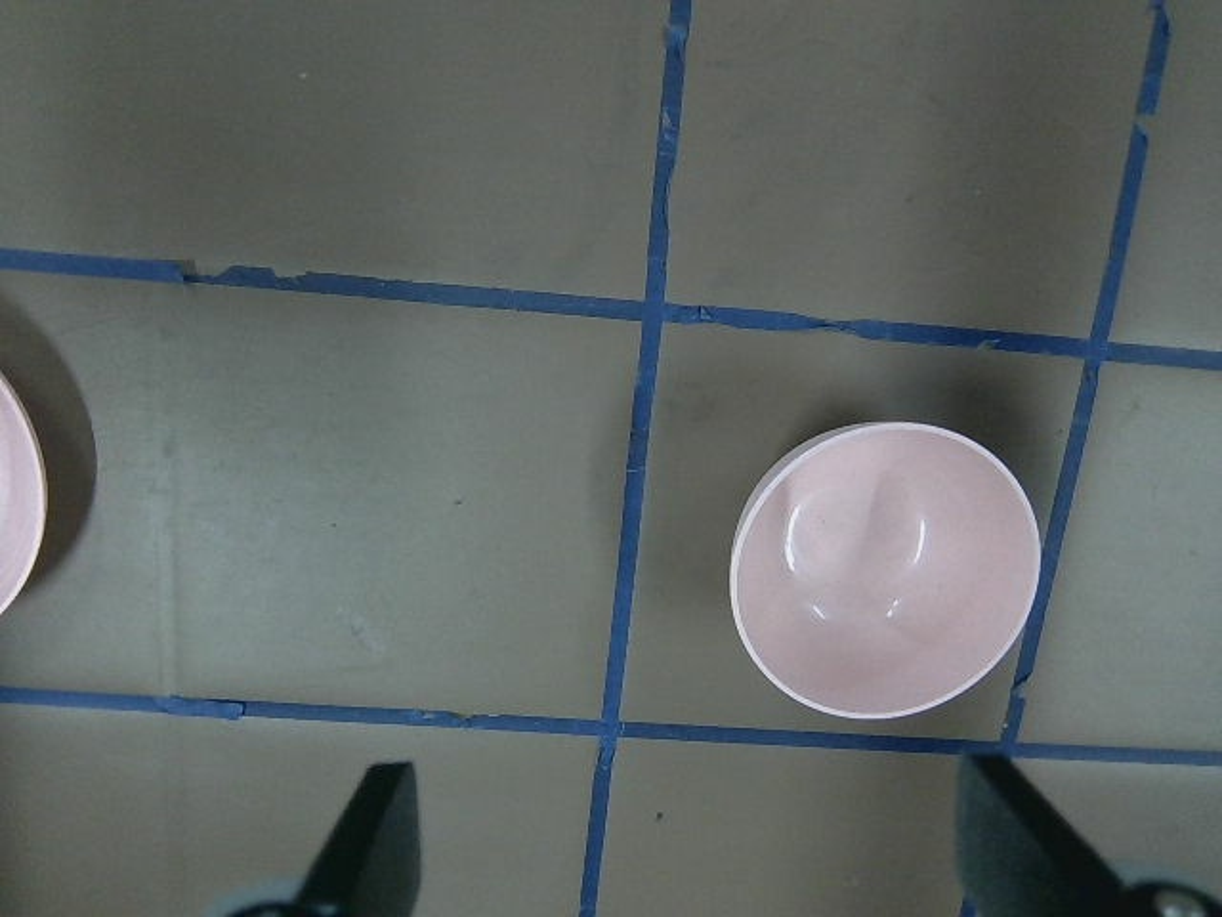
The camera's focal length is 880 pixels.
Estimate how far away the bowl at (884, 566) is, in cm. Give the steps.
Actual size ≈ 14.7 cm
Opposite edges: (885, 423), (885, 717)
Apparent size = 717 − 423 = 294 px
Depth = focal length × actual size / apparent size = 880 × 14.7 / 294 = 44.0 cm
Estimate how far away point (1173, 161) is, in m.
0.443
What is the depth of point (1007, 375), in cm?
46.7
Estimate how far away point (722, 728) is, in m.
0.510
